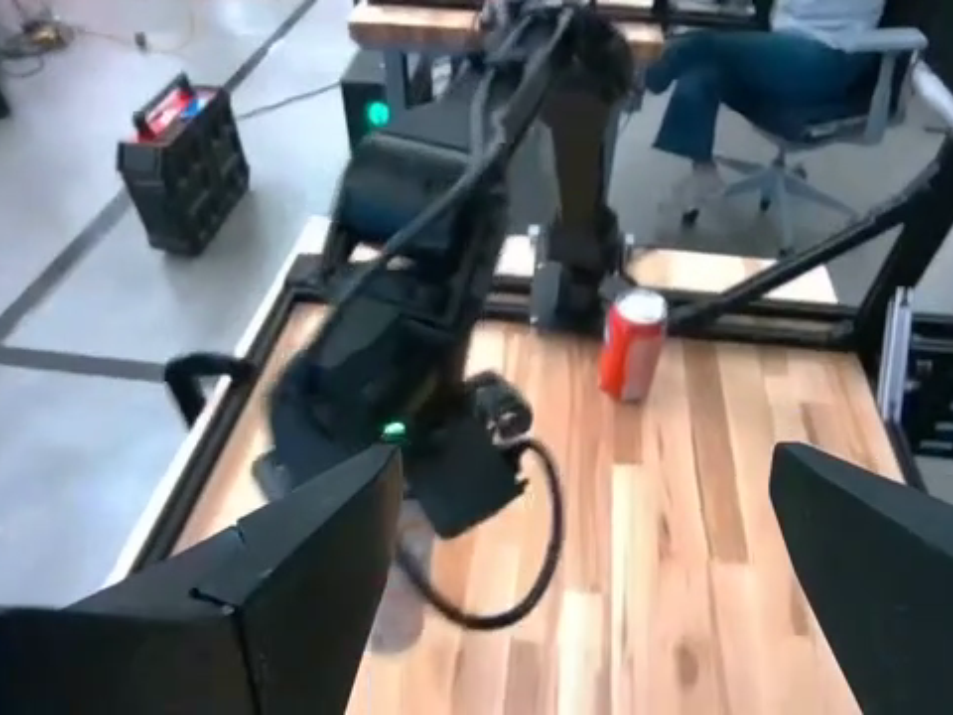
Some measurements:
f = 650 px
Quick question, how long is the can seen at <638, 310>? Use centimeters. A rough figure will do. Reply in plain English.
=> Taking its longest dimension, the can seen at <638, 310> measures about 13 centimetres.
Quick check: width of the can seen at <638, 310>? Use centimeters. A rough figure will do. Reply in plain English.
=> The real-world width of the can seen at <638, 310> is close to 6 centimetres.
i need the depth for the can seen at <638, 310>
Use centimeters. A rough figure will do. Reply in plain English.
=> Looking through the camera, the can seen at <638, 310> is about 67 centimetres away.
